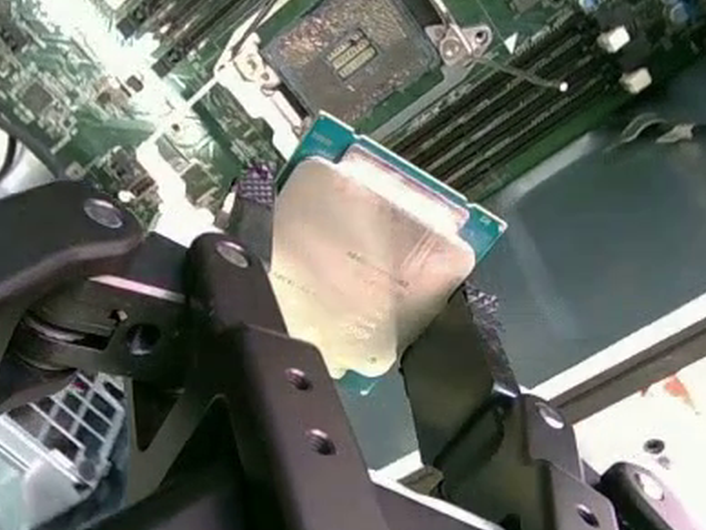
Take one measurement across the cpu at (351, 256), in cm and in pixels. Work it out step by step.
Real size ≈ 4.1 cm
Edge pixels: (273, 208), (439, 311)
Size in pixels = √((439 - 273)² + (311 - 208)²) = 195 px
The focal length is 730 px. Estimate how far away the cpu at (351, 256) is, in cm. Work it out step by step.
Depth = focal length × real size / size in pixels = 730 × 4.1 / 195 = 15.3 cm
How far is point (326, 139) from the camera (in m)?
0.136
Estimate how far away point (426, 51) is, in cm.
30.2
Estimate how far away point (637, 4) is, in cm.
29.0
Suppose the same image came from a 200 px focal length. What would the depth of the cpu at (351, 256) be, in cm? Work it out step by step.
Depth = focal length × real size / size in pixels = 200 × 4.1 / 195 = 4.2 cm
